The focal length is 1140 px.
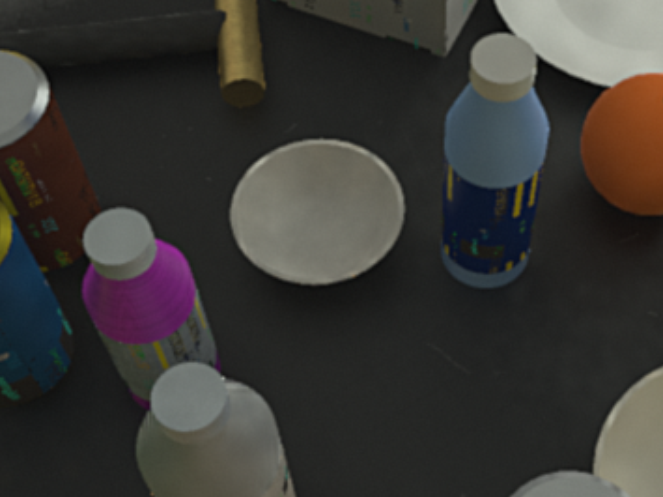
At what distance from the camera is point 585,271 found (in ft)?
2.126

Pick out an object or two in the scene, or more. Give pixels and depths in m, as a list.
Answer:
- bottle [493,165]: 0.549 m

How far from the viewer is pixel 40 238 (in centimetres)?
63.8

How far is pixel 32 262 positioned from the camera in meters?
0.575

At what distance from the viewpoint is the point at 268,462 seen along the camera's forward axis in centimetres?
48.4

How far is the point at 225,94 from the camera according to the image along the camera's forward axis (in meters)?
0.716
